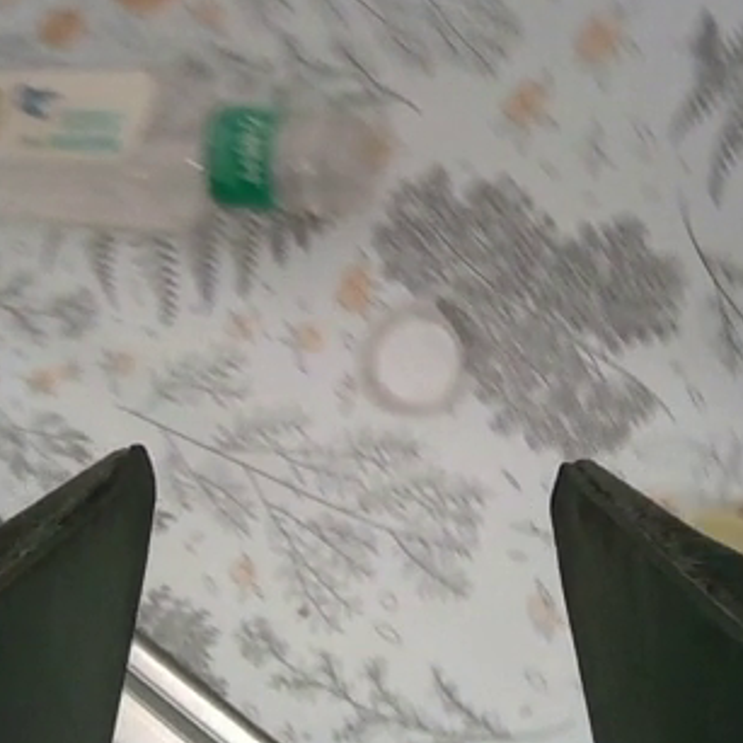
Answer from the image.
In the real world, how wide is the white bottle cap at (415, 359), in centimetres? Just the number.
4.0
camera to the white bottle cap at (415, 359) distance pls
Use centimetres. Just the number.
36.4
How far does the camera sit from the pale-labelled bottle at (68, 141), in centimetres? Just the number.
36.6
